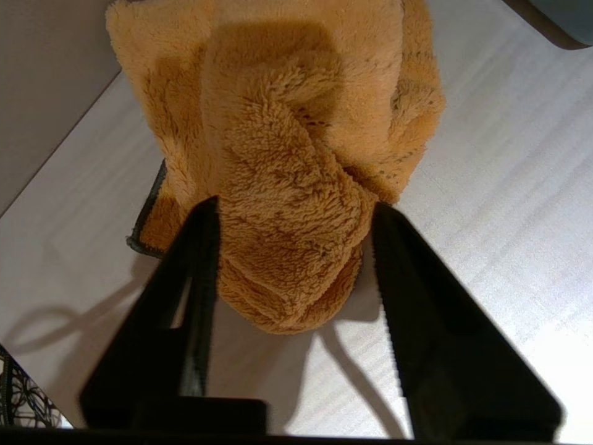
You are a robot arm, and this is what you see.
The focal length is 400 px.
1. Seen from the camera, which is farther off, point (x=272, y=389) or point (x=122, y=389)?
Point (x=272, y=389)
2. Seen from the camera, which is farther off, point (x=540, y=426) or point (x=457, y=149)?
Point (x=457, y=149)
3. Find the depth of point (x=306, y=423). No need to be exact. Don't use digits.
Twenty-one centimetres
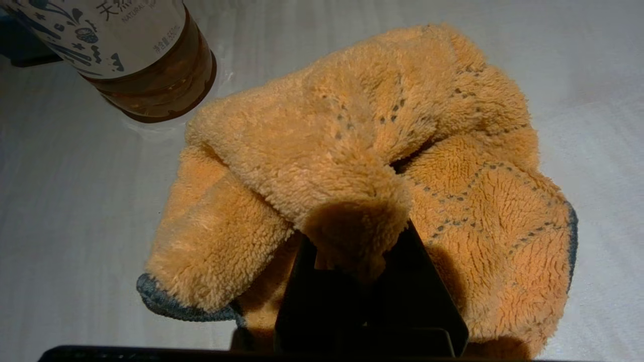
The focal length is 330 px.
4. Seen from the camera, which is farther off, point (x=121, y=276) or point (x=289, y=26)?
Point (x=289, y=26)
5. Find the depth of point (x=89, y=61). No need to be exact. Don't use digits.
Fifteen centimetres
